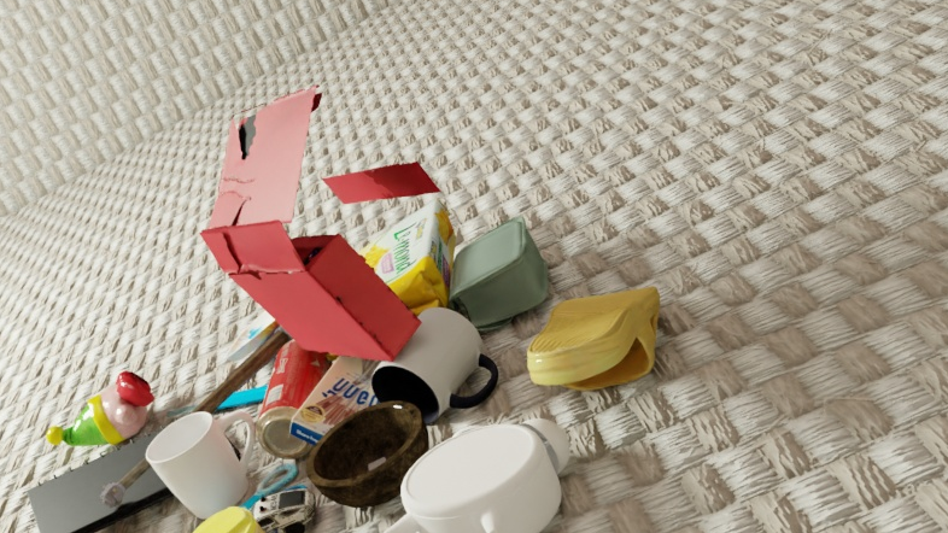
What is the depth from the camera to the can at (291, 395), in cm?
122.9
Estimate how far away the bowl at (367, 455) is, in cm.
104.1
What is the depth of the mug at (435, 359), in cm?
111.8
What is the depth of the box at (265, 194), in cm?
110.8
